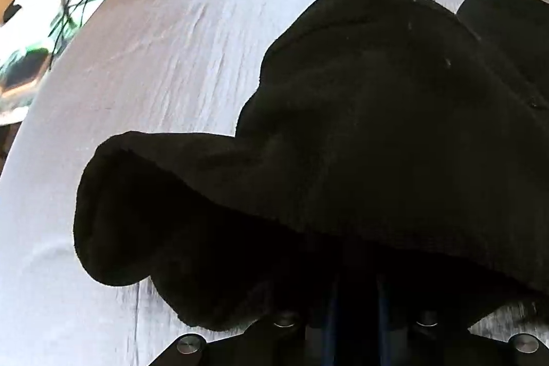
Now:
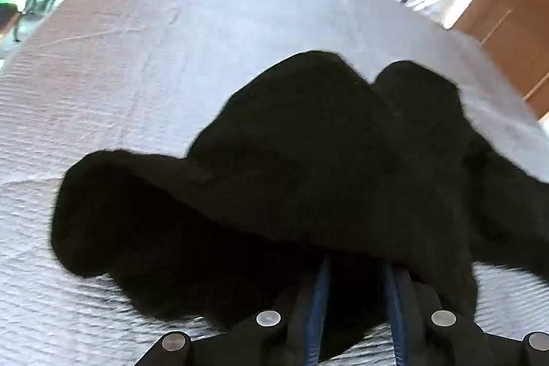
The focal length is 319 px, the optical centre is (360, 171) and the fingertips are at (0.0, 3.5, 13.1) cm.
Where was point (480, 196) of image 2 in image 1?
out of view
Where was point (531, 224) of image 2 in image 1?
out of view
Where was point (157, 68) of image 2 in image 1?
[188, 78]
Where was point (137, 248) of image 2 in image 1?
[173, 248]
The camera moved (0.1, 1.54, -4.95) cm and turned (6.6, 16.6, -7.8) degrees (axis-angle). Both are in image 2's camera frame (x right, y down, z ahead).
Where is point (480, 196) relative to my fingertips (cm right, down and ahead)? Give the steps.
Same point in image 1: out of view, so can't triangulate
Depth by eye ~ 26.9 cm
Right of the camera ~ 10.7 cm
Down from the camera ~ 2.2 cm
From the fingertips = (right, down, depth) - fingertips = (10.7, 2.2, 26.9) - (0.0, 3.5, 13.1) = (10.7, -1.3, 13.8) cm
Between the fingers? no
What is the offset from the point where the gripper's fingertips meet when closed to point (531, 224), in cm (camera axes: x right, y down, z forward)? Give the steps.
Same point in image 1: out of view, so can't triangulate
Depth by eye ~ 25.7 cm
Right of the camera ~ 15.5 cm
Down from the camera ~ 4.8 cm
From the fingertips = (right, down, depth) - fingertips = (15.5, 4.8, 25.7) - (0.0, 3.5, 13.1) = (15.5, 1.3, 12.6) cm
Between the fingers? no
